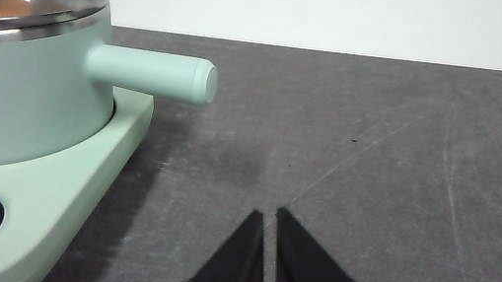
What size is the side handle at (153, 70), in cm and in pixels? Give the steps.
Actual size ~ 8.7 cm
Endpoints: (88, 56), (217, 85)
Size in pixels = sqrt((217 - 88)**2 + (85 - 56)**2) = 132 px
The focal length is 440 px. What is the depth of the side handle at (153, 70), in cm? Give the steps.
Distance = focal length * actual size / size in pixels = 440 * 8.7 / 132 = 29.0 cm
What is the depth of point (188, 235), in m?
0.323
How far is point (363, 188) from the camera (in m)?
0.395
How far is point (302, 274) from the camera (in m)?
0.086
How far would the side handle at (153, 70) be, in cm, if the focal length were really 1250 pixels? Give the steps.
Distance = focal length * actual size / size in pixels = 1250 * 8.7 / 132 = 82.4 cm
